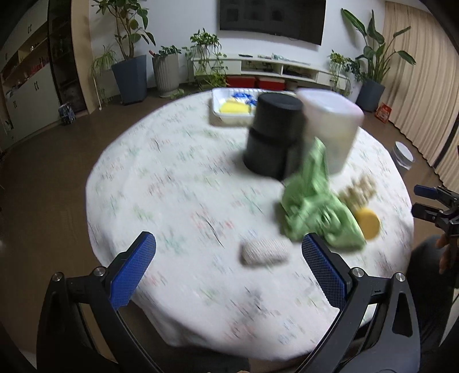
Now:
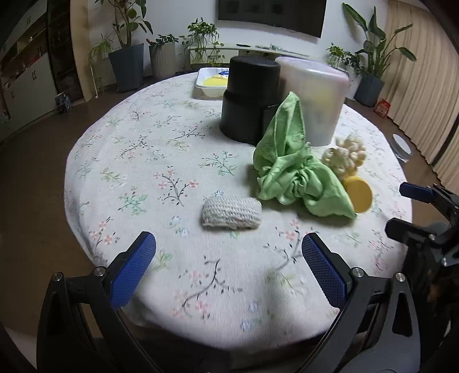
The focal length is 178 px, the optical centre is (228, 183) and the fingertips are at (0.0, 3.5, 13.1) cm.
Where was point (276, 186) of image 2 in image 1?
[305, 227]
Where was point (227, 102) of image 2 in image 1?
[253, 140]
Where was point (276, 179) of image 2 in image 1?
[305, 222]
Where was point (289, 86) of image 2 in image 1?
[310, 124]
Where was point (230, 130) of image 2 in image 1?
[255, 165]
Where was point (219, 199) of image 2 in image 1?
[258, 242]
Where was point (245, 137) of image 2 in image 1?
[268, 171]
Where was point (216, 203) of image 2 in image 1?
[256, 246]
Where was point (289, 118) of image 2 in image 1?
[315, 165]
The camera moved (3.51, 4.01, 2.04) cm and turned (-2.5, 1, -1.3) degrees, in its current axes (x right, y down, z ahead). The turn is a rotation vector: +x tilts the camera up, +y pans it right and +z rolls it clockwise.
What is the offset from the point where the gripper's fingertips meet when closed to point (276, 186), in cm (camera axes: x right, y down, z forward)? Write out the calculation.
Same point in image 1: (305, 227)
Lens distortion: too large to triangulate
Depth by eye ≈ 16.2 cm
Right of the camera = (x - centre x) · depth / focal length = (276 - 228) · 16.2 / 178 = 4.4 cm
Down from the camera = (y - centre y) · depth / focal length = (186 - 183) · 16.2 / 178 = 0.3 cm
From the fingertips = (right, down, depth) - fingertips = (4.4, 0.3, 16.2) - (0.0, 3.5, 13.1) = (4.4, -3.2, 3.1) cm
Would closing now pinch that exact spot? no
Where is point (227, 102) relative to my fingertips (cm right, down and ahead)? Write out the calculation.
Same point in image 1: (253, 140)
Lens distortion: too large to triangulate
Depth by eye ≈ 22.8 cm
Right of the camera ≈ 0.0 cm
Down from the camera ≈ -11.2 cm
From the fingertips = (right, down, depth) - fingertips = (0.0, -11.2, 22.8) - (0.0, 3.5, 13.1) = (0.0, -14.7, 9.7) cm
Would closing now pinch that exact spot? no
